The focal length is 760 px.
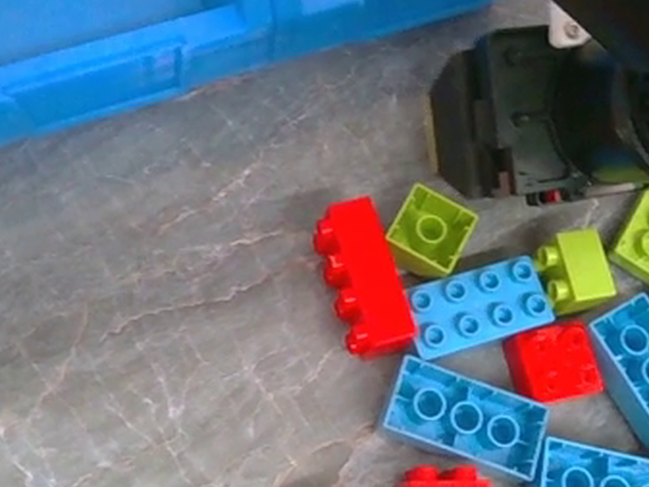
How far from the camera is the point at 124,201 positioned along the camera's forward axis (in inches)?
13.60

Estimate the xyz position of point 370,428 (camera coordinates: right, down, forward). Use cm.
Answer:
(2.0, 7.9, 32.1)

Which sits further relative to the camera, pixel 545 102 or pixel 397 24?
pixel 397 24

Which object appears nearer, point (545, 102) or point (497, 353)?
point (545, 102)

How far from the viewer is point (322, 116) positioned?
0.373m

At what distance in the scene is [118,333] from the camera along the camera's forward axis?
32.3 cm

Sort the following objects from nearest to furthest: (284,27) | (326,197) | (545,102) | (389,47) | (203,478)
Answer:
(545,102) → (203,478) → (284,27) → (326,197) → (389,47)

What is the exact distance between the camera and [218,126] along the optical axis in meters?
0.365

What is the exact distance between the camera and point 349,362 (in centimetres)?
33.0

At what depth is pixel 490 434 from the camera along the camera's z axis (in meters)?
0.302

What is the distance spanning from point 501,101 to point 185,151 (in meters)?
0.153

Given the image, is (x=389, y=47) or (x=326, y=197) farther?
(x=389, y=47)

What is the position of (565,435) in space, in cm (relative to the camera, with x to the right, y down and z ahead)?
(10.6, 8.4, 32.8)

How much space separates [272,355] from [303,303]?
0.027 m

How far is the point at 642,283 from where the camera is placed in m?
0.360

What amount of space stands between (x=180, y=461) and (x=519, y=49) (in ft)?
0.681

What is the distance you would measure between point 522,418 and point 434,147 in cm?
13.5

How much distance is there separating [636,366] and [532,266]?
2.42 inches

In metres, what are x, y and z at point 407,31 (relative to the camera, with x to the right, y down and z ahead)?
(0.043, -0.109, 0.397)

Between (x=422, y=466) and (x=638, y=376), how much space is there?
0.329 feet

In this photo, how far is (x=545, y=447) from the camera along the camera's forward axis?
30.2cm

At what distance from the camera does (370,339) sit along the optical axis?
0.305 meters

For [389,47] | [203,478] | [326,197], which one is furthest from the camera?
[389,47]
